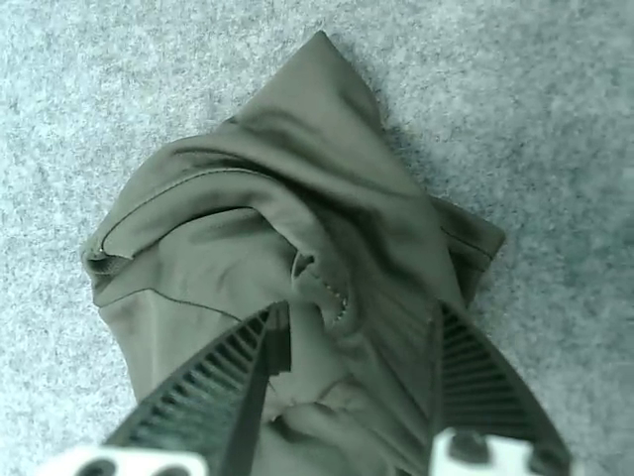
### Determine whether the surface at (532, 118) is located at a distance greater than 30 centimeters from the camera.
No.

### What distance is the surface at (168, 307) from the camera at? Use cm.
About 18.5 centimeters.

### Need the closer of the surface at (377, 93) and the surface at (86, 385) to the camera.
The surface at (377, 93).

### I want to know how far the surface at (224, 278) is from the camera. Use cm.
About 17.2 centimeters.

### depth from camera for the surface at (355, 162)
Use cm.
About 17.5 centimeters.

